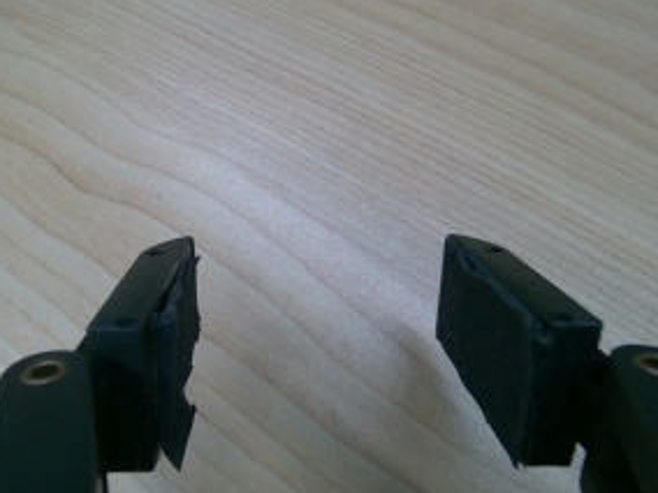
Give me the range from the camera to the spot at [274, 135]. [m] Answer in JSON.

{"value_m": 0.150}

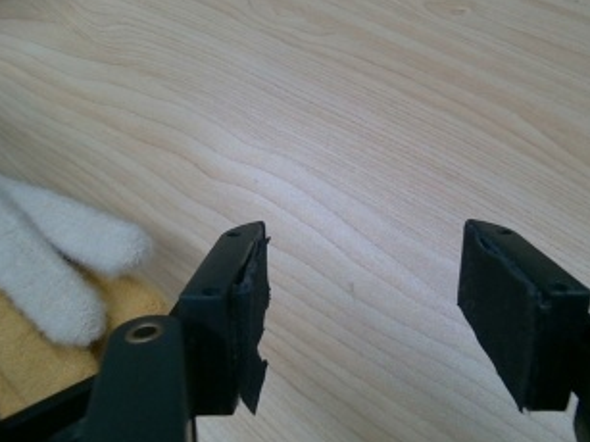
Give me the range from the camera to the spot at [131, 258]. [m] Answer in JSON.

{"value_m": 0.171}

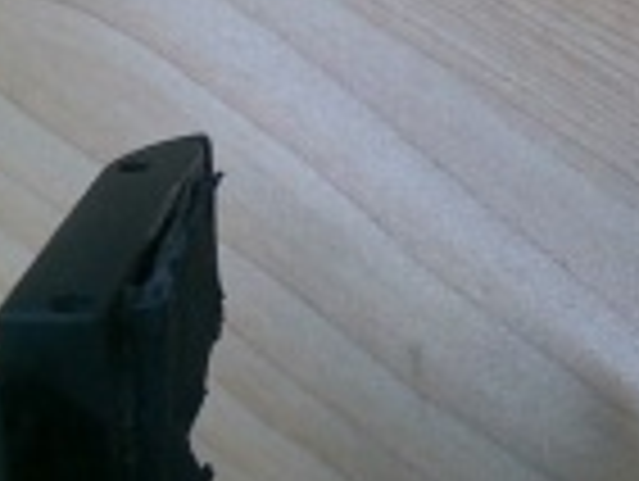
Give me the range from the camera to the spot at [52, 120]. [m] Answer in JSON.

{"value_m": 0.148}

